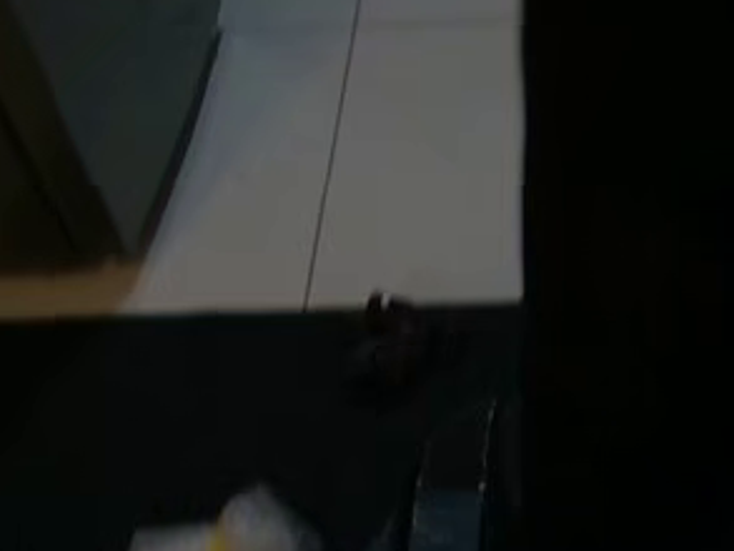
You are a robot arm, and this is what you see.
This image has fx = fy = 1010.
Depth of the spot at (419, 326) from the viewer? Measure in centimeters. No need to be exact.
93
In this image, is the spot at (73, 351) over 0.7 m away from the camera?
yes
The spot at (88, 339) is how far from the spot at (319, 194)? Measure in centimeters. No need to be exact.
29
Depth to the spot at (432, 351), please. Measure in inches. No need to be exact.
38
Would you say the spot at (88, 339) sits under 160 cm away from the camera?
yes
